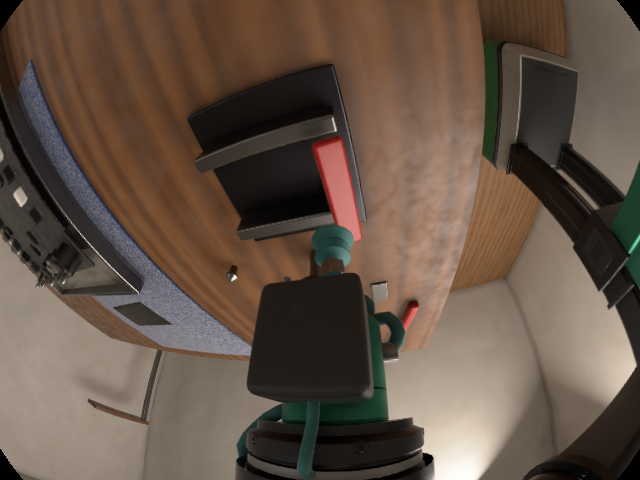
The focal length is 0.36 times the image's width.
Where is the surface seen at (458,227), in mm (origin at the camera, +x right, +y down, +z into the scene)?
(195, -18, 283)

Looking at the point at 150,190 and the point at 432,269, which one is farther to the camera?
the point at 432,269

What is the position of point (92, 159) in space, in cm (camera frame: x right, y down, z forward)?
(-32.4, -11.5, 19.8)

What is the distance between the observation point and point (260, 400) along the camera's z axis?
5.054 feet

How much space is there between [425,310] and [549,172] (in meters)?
0.658

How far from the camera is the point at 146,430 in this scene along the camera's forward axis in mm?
1322

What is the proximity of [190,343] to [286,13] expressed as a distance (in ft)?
2.951

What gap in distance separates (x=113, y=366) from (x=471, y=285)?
345.7cm

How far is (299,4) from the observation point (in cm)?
11.6

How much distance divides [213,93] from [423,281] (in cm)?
40.8

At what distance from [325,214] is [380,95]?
0.125 metres

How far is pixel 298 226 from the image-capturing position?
0.230m

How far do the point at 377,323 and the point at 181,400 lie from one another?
8.485 ft

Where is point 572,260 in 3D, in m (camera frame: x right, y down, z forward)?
(1.557, 0.126, 0.794)

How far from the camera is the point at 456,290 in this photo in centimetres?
178.0

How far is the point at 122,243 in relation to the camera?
31.1 centimetres

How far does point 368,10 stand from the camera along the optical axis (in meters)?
0.118

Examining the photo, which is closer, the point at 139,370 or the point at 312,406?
the point at 312,406

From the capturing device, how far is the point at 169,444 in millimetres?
1243

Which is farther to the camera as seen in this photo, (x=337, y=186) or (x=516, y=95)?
(x=516, y=95)

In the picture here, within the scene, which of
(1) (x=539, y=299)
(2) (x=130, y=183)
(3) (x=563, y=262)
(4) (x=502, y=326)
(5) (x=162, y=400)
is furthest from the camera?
(5) (x=162, y=400)

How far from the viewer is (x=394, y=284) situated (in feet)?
1.243

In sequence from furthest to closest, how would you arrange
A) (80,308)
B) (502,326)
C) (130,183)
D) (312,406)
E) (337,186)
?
(502,326), (80,308), (130,183), (337,186), (312,406)
